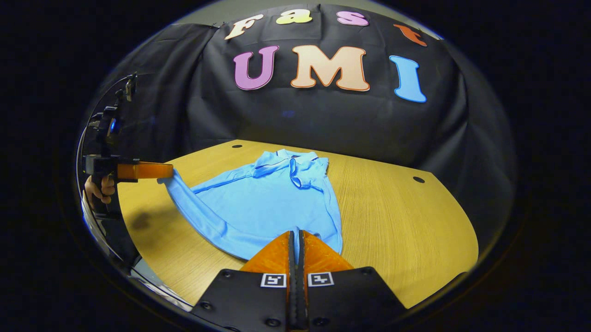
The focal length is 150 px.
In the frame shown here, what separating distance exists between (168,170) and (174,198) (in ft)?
0.20

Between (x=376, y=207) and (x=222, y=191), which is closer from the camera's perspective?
(x=376, y=207)

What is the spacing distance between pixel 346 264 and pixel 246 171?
0.39 meters

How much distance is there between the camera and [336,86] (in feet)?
1.76

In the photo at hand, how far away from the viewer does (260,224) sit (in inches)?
9.50

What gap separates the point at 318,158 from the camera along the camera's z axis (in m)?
0.51

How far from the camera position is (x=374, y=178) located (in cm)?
42.5

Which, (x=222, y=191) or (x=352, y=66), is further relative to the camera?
(x=352, y=66)

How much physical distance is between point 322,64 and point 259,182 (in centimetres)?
64.4

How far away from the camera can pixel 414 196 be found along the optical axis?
31.8 centimetres

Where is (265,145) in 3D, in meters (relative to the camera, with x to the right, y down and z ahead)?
(-0.151, -0.144, 0.739)

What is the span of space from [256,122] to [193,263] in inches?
29.88

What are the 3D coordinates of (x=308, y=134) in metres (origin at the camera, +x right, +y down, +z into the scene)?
(0.065, -0.192, 0.689)

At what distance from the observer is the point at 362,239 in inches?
8.15

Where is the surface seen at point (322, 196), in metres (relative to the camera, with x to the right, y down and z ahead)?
(0.061, 0.068, 0.328)

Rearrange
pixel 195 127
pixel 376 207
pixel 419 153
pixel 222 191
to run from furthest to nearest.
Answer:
pixel 195 127, pixel 419 153, pixel 222 191, pixel 376 207

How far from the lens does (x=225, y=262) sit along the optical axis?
0.15 meters

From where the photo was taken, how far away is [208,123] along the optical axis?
2.695 feet

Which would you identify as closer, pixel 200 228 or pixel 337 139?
pixel 200 228

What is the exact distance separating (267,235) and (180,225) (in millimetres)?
175

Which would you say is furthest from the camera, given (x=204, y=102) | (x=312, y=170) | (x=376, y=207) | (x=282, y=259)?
(x=204, y=102)

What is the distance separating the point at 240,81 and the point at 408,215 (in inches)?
37.86

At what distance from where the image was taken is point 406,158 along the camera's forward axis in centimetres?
55.6
